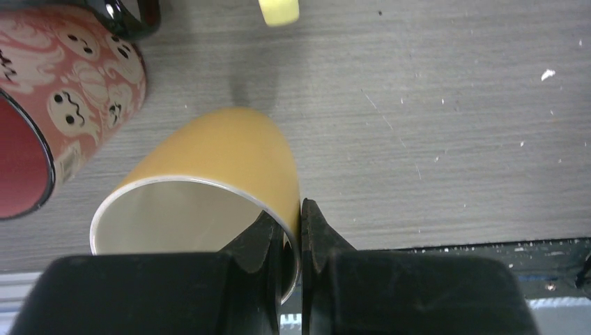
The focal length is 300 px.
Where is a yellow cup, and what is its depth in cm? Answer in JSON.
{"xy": [218, 174], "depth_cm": 10.4}
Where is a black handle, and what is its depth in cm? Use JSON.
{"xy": [129, 28], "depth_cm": 14.6}
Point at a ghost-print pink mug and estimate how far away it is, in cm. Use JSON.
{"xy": [72, 76], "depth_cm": 14.6}
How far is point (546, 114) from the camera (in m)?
0.258
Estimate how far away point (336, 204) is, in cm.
30.2
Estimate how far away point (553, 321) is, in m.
0.437
